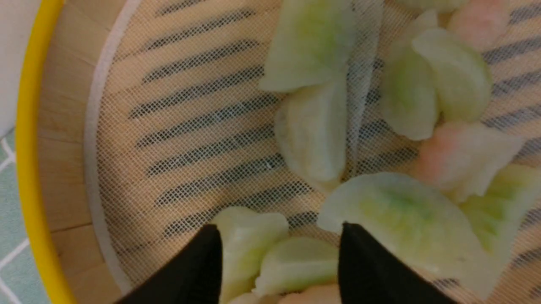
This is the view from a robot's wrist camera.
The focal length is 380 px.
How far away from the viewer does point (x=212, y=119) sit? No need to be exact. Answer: About 17 cm
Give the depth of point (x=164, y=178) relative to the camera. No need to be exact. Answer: About 17 cm
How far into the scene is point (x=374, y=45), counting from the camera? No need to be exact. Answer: About 16 cm
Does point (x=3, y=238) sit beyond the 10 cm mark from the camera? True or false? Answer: True
